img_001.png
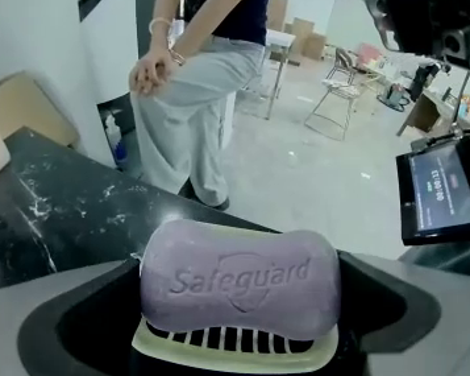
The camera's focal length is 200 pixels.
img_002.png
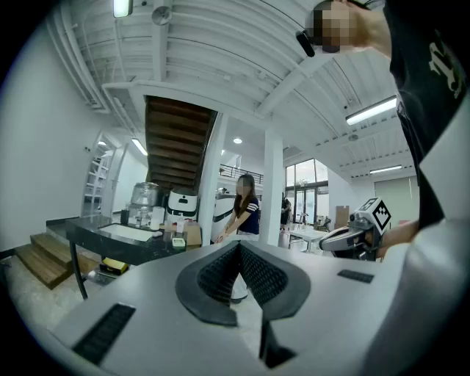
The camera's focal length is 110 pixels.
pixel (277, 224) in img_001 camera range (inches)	48
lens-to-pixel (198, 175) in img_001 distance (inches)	41
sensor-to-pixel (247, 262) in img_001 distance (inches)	4
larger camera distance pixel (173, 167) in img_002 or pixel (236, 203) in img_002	pixel (173, 167) in img_002
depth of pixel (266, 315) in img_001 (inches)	3
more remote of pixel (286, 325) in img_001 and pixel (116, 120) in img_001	pixel (116, 120) in img_001
